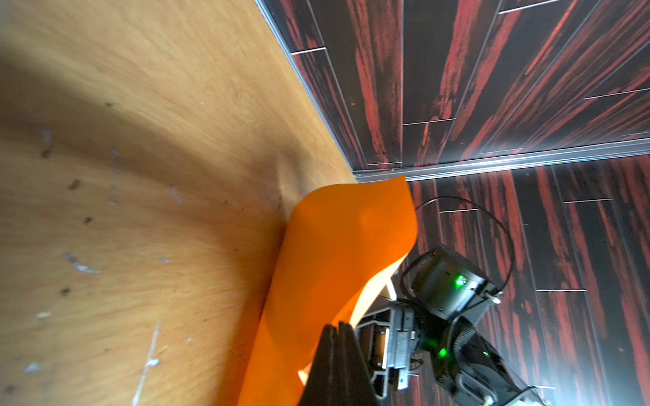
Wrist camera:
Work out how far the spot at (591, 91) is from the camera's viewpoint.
16.6 inches
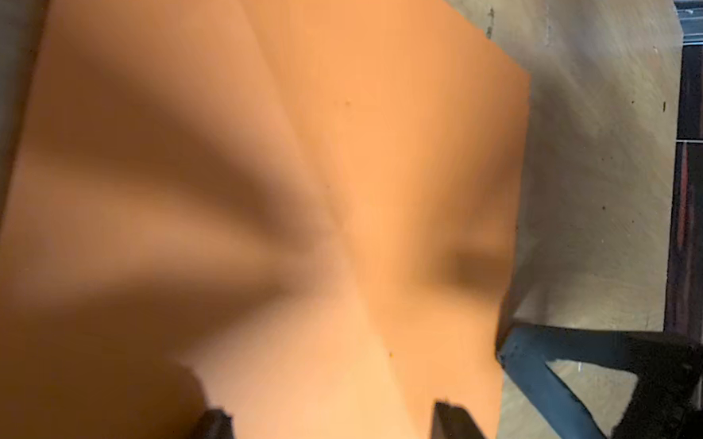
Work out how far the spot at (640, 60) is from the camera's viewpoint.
16.5 inches
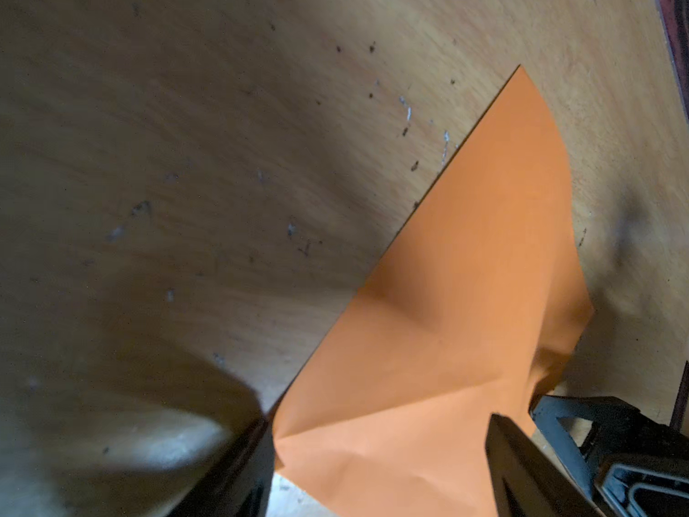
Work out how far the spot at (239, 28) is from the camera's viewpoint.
3.3 inches
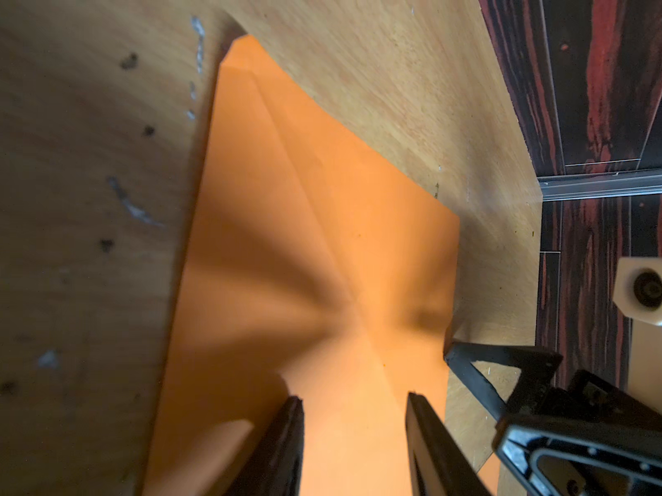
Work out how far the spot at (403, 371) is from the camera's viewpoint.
6.0 inches
